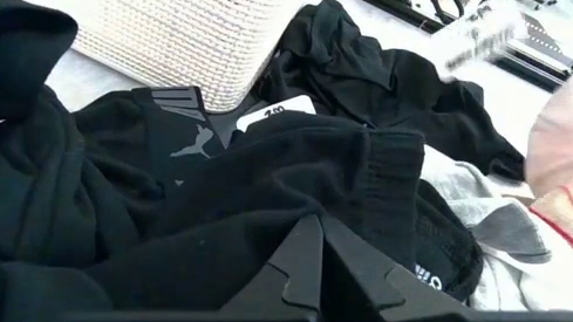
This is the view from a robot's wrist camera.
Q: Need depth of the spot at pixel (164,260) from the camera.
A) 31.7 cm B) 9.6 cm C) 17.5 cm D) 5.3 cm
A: B
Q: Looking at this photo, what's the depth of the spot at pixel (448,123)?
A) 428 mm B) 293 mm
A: B
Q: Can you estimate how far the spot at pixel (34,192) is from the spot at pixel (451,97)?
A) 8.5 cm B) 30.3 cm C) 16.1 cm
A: B
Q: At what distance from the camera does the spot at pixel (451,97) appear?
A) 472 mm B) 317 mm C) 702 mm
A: B
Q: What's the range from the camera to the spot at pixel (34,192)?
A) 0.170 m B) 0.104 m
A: B
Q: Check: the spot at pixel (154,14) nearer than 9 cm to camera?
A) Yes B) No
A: B
